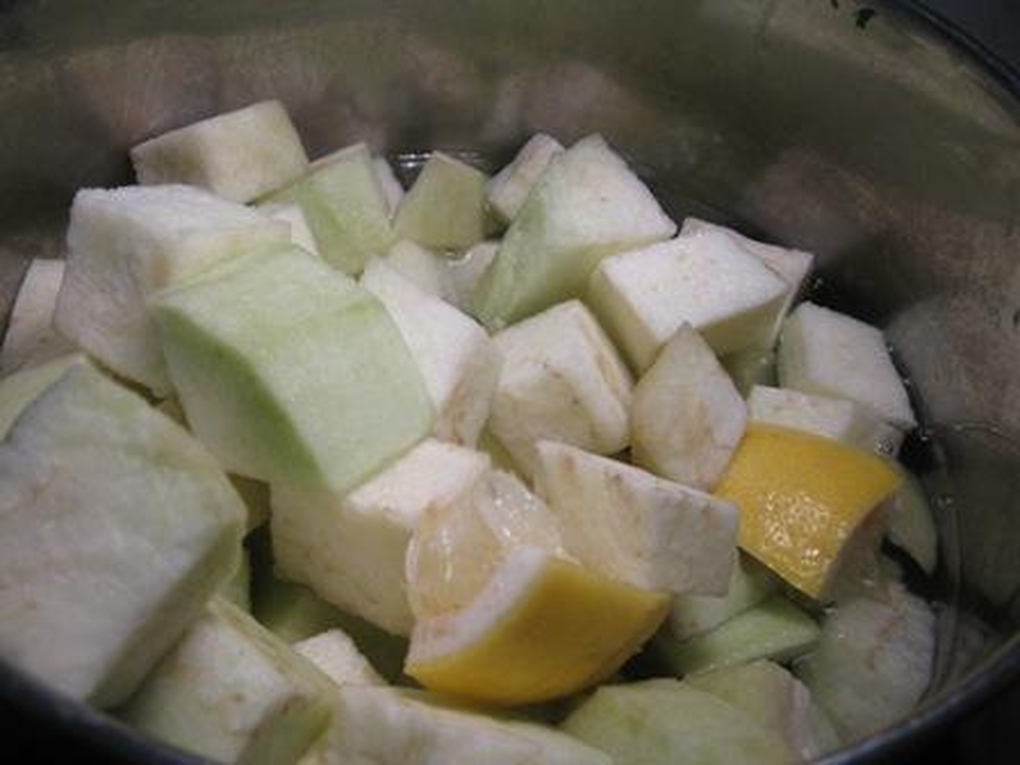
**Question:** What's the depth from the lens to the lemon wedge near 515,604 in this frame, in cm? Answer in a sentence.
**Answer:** Relative to the camera, the lemon wedge near 515,604 sits at a depth of 26.5cm.

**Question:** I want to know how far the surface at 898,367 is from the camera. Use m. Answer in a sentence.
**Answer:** From the lens, the surface at 898,367 is about 0.367m away.

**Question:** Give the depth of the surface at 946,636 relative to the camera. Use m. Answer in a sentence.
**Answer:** The surface at 946,636 is at a depth of 0.322m.

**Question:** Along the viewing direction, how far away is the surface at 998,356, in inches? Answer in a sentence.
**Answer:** The z-distance from the camera to the surface at 998,356 is 13.7in.

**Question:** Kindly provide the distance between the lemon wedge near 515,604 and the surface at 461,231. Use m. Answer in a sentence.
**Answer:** The 3D distance between the lemon wedge near 515,604 and the surface at 461,231 comes to 0.120m.

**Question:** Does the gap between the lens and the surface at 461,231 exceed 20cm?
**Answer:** Yes.

